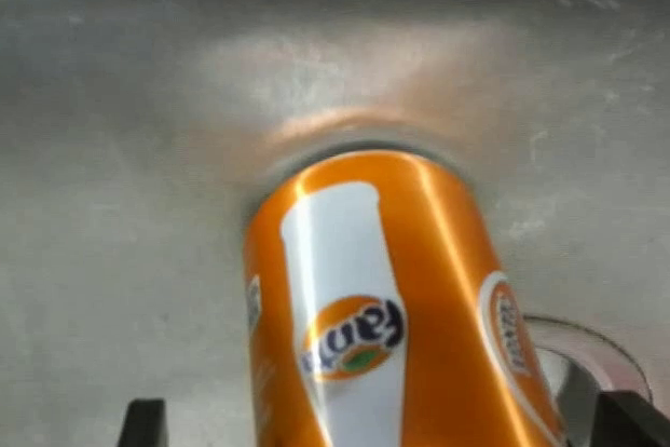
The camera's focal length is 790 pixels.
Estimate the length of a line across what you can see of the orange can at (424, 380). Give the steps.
Physical span ≈ 5.3 cm
Edges: (254, 394), (540, 371)
Span in pixels = sqrt((540 - 254)^2 + (394 - 371)^2) = 287 px
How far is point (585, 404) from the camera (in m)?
0.242
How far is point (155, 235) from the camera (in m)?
0.188
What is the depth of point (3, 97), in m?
0.161
